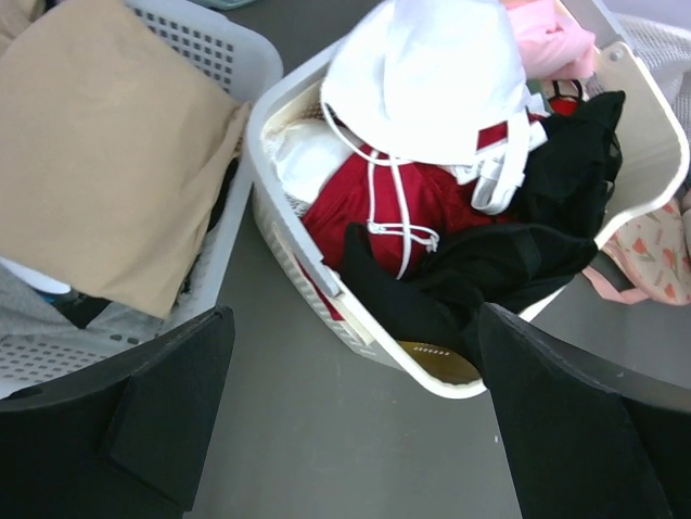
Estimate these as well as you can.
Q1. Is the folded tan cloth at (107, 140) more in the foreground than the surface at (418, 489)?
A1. Yes

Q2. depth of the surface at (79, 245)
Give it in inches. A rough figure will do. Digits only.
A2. 13

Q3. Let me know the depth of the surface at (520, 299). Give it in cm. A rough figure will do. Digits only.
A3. 36

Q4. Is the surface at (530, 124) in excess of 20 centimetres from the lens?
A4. Yes

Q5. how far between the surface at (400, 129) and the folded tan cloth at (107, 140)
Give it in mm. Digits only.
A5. 234

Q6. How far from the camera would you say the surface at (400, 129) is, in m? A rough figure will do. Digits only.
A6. 0.31

